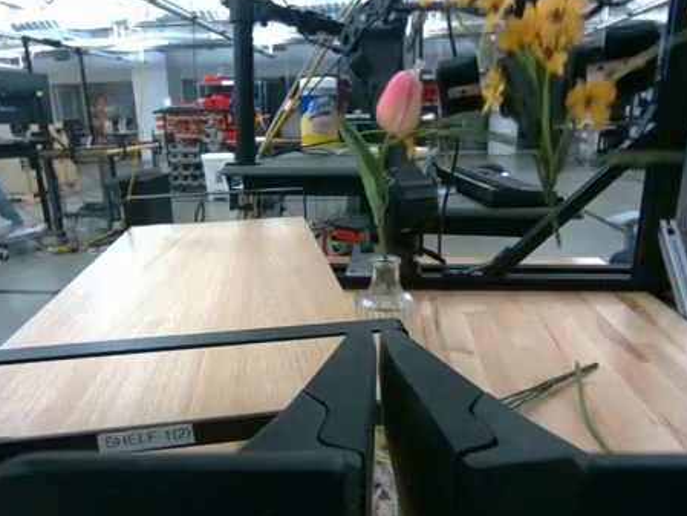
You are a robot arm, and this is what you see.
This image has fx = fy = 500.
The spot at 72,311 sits 0.302 metres from the camera.
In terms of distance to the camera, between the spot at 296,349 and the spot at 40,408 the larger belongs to the spot at 296,349.
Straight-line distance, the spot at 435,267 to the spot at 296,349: 0.572 metres.
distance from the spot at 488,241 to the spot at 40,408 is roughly 0.922 metres
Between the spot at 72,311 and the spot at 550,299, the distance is 0.632 metres.
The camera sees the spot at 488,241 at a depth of 1.015 metres.
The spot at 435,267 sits 0.793 metres from the camera.
